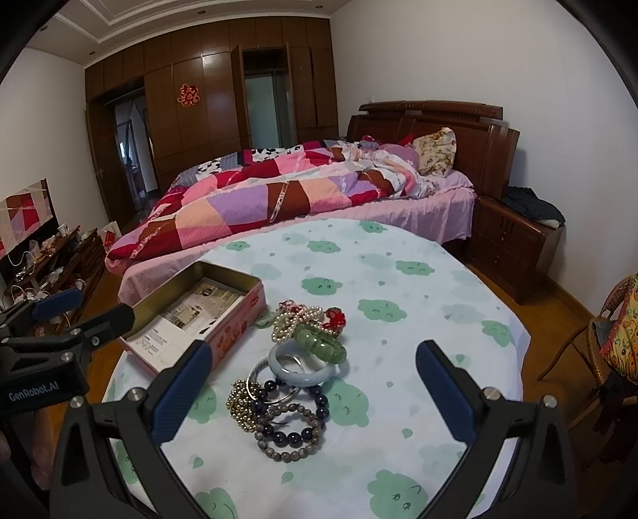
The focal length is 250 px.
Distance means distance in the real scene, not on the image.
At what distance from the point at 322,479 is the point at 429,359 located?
0.164 metres

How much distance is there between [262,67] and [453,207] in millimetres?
3443

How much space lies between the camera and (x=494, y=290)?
3.710 ft

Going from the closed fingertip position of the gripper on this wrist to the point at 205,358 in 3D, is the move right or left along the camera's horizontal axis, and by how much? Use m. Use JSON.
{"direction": "left", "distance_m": 0.049}

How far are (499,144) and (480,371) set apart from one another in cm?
152.5

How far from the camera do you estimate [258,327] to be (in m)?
0.332

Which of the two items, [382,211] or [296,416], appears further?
[382,211]

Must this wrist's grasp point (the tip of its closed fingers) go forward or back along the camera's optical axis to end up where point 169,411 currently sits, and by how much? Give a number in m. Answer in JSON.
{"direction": "back", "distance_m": 0.065}

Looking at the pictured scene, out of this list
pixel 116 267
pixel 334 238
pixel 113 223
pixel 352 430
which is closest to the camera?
pixel 352 430

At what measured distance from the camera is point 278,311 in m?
0.350

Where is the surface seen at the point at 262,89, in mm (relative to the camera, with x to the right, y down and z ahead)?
(-814, -3002, 3128)

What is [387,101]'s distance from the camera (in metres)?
2.057

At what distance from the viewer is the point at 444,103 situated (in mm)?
1310

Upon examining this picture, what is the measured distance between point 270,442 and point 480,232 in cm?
153.8

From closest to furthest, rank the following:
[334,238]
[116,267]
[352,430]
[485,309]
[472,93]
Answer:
1. [352,430]
2. [485,309]
3. [334,238]
4. [116,267]
5. [472,93]

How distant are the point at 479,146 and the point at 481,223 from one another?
51.3 cm

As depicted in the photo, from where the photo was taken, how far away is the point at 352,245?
487 millimetres

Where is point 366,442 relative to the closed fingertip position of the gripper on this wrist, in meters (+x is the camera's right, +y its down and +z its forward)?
(0.050, 0.123, 0.054)

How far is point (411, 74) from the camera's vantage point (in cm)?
157.5

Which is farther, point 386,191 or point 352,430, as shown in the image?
point 386,191

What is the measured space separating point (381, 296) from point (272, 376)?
0.651ft

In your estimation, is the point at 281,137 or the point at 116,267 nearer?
the point at 116,267

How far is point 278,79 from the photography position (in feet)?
9.680

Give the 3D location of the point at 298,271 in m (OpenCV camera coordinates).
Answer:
(-0.024, -0.001, 0.433)

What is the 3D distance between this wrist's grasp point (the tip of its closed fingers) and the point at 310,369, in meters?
0.160

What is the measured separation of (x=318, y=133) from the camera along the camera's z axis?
123.27 inches

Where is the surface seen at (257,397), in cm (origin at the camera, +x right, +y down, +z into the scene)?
(-5.7, 13.1, 22.8)
